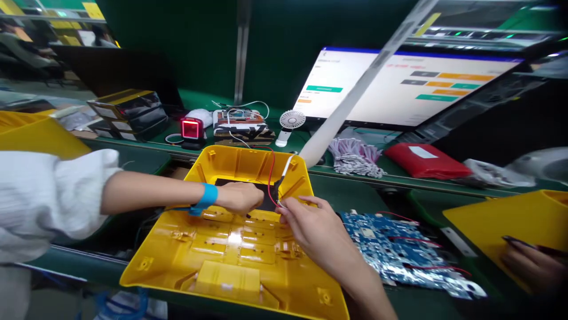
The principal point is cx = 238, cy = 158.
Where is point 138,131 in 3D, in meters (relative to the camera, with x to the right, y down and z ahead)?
(-0.385, -0.141, 0.541)

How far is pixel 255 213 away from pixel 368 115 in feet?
2.32

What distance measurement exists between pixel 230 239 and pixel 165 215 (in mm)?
184

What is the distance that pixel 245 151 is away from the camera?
0.35 meters

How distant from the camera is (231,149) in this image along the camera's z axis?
1.147 ft

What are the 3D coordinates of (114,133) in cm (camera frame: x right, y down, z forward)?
(-49.5, -13.3, 56.2)

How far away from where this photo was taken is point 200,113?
66.8 centimetres

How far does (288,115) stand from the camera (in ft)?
1.67

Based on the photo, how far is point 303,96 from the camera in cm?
53.9

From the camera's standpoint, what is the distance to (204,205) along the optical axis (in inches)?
7.23

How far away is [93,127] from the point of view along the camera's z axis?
54.7cm

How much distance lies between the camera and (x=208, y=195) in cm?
17.9

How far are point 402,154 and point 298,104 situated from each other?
47.1 cm

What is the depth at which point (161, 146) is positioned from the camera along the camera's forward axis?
0.57m

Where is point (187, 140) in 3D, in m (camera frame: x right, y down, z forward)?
(-0.209, -0.098, 0.578)
